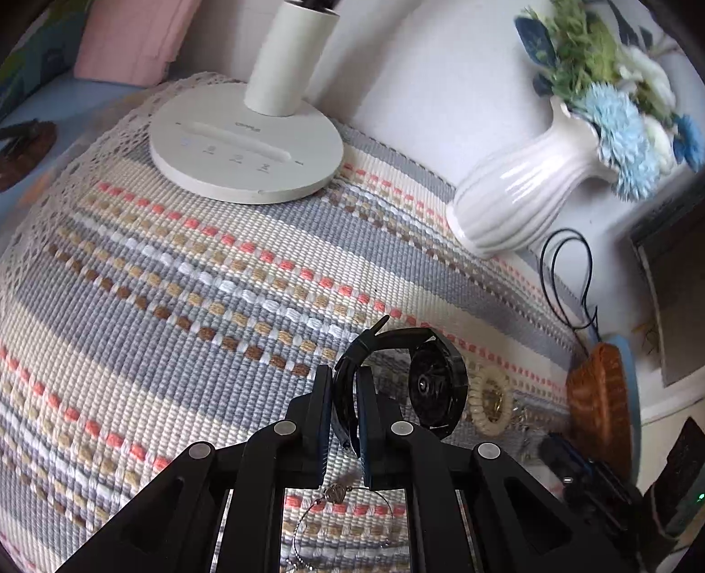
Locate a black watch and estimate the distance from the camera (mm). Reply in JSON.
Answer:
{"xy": [435, 384], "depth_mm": 125}

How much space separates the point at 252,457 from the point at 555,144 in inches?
10.27

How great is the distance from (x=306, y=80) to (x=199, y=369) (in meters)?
0.212

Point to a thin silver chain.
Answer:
(335, 493)

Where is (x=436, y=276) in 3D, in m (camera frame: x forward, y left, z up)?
(0.213, -0.066, 0.008)

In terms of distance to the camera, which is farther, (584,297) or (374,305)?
(584,297)

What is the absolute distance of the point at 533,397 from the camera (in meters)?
0.215

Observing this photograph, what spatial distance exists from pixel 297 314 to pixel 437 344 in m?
0.074

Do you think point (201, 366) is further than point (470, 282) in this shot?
No

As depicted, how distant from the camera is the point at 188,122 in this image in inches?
5.92

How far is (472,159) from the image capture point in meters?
0.267

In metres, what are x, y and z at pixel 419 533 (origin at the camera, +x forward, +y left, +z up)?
(0.038, -0.014, -0.049)

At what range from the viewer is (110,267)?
106 mm

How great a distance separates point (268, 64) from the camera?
0.490ft

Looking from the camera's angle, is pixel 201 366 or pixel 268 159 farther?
pixel 268 159

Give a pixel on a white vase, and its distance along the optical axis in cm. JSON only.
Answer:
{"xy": [519, 203], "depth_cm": 19.1}

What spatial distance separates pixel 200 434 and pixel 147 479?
0.037 metres

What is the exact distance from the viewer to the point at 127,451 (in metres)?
0.076

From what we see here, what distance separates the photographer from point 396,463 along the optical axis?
0.219 ft

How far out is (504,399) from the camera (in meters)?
0.193
